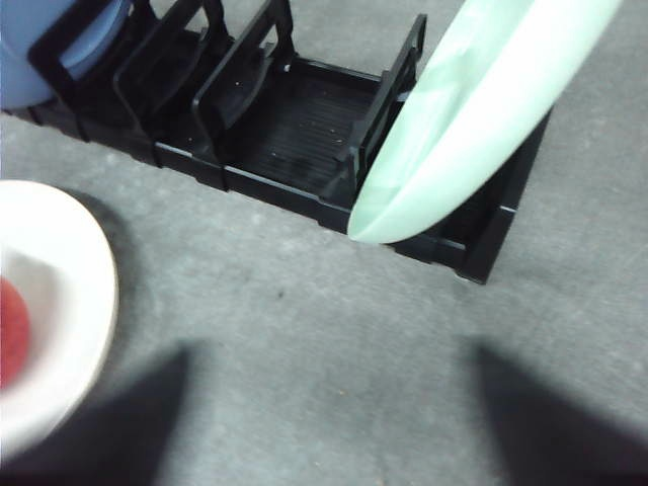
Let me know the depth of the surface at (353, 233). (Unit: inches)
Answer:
8.4 inches
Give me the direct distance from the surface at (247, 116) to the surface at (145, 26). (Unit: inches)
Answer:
5.1 inches
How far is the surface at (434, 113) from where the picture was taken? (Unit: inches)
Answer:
10.5 inches
